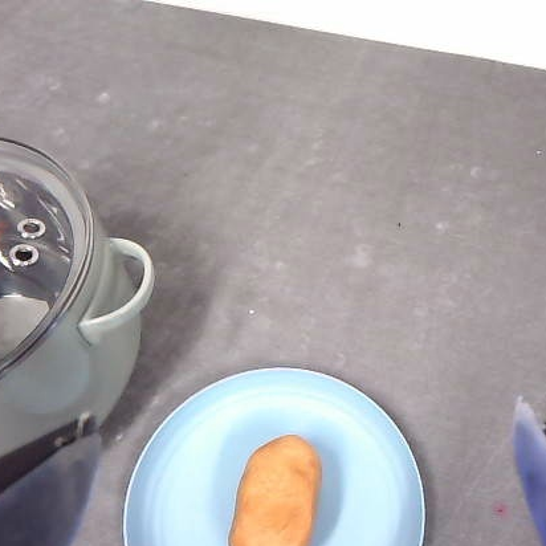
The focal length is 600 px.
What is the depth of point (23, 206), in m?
0.45
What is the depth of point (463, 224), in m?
0.57
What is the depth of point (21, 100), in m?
0.68
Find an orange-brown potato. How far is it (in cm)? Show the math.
Location: (281, 480)
Endpoints: (236, 500), (314, 515)
Size in the image = √((314 − 236)² + (515 − 500)²) = 79 px
Physical size ≈ 5.0 cm
Distance from the camera = focal length × physical size ÷ size in the image = 600 × 5.0 ÷ 79 = 38.0 cm
